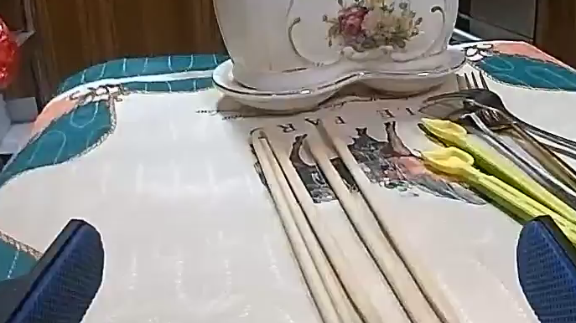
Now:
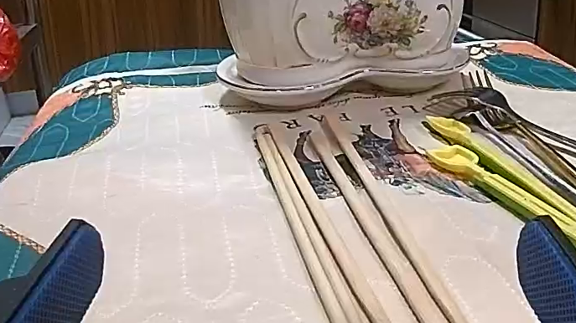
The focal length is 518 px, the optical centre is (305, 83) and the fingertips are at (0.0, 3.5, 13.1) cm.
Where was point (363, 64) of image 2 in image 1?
[358, 67]
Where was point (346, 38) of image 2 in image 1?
[341, 41]
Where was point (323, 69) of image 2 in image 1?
[318, 73]
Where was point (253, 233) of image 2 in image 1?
[249, 237]
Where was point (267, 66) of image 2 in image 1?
[263, 70]
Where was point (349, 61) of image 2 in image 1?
[344, 64]
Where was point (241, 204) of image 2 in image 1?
[236, 209]
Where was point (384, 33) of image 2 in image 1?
[379, 36]
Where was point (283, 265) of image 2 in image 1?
[278, 270]
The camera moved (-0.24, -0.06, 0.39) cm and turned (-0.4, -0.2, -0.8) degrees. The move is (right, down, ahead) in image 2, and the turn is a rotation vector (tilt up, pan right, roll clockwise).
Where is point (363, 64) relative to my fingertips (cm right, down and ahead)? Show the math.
Same point in image 1: (358, 67)
Lens distortion: small
With the camera's turn undone = (358, 67) rotated by (0.4, 0.2, 0.8) degrees = (360, 64)
Shift in x = 360 − 363 = -3 px, too small to triangulate
Depth ≈ 35.8 cm
Right of the camera = (x − centre x) × depth / focal length = (363 − 305) × 35.8 / 518 = 4.0 cm
Down from the camera = (y − centre y) × depth / focal length = (64 − 83) × 35.8 / 518 = -1.3 cm
Offset = (right, down, depth) − fingertips = (4.0, -1.3, 35.8) − (0.0, 3.5, 13.1) = (4.0, -4.8, 22.7) cm
If I closed now, would that point be between the fingertips? no
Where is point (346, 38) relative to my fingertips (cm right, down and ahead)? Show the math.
Same point in image 1: (341, 41)
Lens distortion: small
With the camera's turn undone = (341, 41) rotated by (0.4, 0.2, 0.8) degrees = (343, 38)
Shift in x = 343 − 346 = -3 px, too small to triangulate
Depth ≈ 33.6 cm
Right of the camera = (x − centre x) × depth / focal length = (346 − 305) × 33.6 / 518 = 2.7 cm
Down from the camera = (y − centre y) × depth / focal length = (38 − 83) × 33.6 / 518 = -2.9 cm
Offset = (right, down, depth) − fingertips = (2.7, -2.9, 33.6) − (0.0, 3.5, 13.1) = (2.7, -6.4, 20.5) cm
If I closed now, would that point be between the fingertips? no
